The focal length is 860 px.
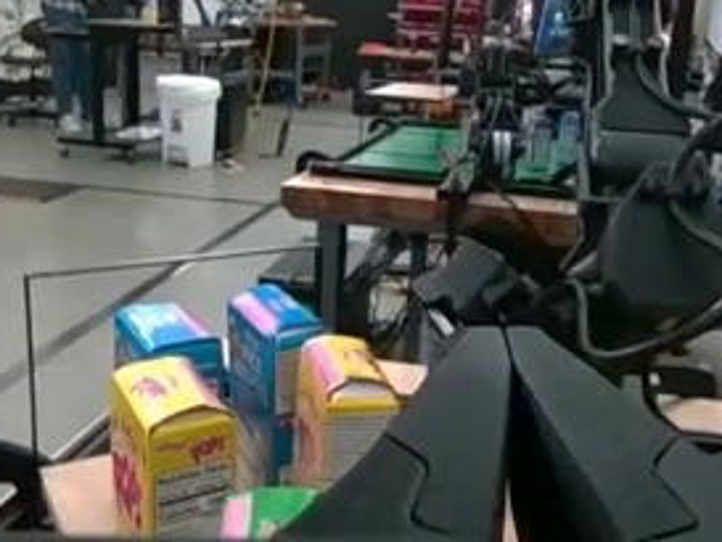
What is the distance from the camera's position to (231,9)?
5.20 meters

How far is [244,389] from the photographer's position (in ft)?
1.79

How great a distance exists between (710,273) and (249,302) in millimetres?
278

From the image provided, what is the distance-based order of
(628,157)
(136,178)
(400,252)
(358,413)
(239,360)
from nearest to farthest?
(358,413) < (628,157) < (239,360) < (400,252) < (136,178)

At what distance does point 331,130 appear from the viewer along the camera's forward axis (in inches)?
205.37

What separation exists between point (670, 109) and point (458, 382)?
0.48 meters

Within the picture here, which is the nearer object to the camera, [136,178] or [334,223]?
[334,223]

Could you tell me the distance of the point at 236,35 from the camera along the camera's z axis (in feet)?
16.99

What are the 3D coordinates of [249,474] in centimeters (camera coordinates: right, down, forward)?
(-6.8, 12.7, 55.5)

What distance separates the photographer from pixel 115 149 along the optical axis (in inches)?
215.67

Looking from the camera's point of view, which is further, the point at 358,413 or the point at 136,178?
the point at 136,178

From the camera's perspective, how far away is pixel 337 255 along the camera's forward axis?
181.3 cm

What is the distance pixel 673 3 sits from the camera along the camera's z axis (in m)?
0.62

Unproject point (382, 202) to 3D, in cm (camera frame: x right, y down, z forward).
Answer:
(4.5, -13.8, 170.5)

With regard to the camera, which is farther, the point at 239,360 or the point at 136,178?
the point at 136,178

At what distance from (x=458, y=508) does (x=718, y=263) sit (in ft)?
1.24

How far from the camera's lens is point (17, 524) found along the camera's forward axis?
589 millimetres

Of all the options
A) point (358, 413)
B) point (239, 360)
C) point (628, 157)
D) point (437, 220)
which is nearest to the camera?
point (358, 413)

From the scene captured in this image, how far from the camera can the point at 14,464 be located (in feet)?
1.98

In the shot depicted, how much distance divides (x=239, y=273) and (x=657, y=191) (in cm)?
326.8

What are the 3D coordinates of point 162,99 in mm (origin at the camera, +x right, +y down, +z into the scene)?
(-1144, -1006, 5048)

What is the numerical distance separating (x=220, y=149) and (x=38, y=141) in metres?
1.23

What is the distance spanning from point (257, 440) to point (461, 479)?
0.49m
